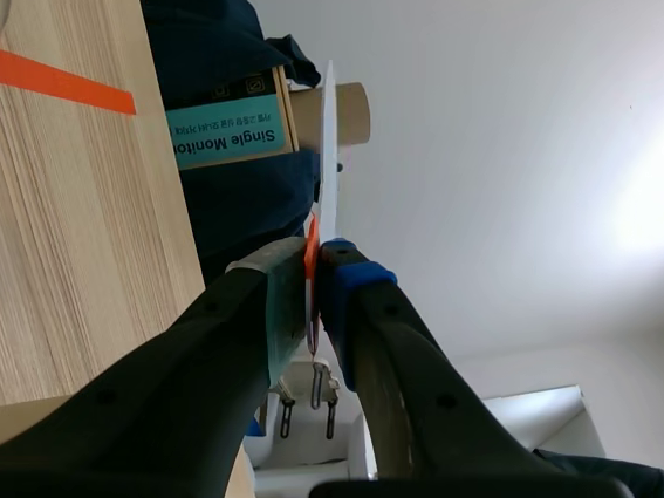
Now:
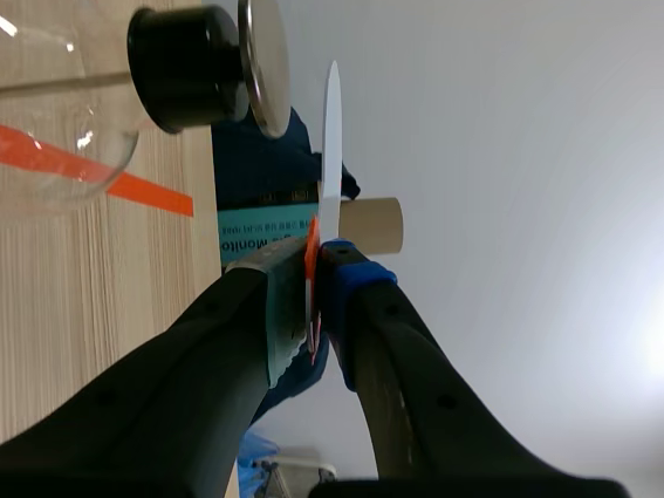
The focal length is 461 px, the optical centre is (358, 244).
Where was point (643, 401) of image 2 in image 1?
[614, 274]
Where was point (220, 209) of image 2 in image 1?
[168, 108]
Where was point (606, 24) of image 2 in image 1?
out of view
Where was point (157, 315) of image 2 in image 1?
[109, 221]
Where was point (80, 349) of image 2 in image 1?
[22, 259]
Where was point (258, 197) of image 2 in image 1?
[209, 91]
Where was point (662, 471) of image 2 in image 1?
[629, 335]
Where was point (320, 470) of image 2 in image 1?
[314, 364]
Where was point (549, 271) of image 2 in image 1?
[525, 154]
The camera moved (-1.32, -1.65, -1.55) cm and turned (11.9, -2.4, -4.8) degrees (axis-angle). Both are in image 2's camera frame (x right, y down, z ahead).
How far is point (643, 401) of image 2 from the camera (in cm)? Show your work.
In image 1: (614, 274)
Lens distortion: small
With the camera's turn undone = (614, 274) rotated by (-11.9, 2.4, 4.8) degrees = (644, 399)
Parallax in y = 399 - 401 = -2 px, too small to triangulate
Estimated depth ≈ 167.9 cm
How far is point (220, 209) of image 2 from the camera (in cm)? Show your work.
In image 1: (168, 108)
Lens distortion: small
With the camera's turn undone = (168, 108) rotated by (-11.9, 2.4, 4.8) degrees = (205, 195)
Parallax in x = 205 - 220 = -15 px
Pixels from centre = 205 - 358 = -153 px
Depth = (focal length * move right - pixels from centre * move ahead) / parallax = (461 * (-1.32) - (-153) * (-1.55)) / (-15) = (-608.52 - 237.15) / (-15) = -845.67 / (-15) = 56.4 cm
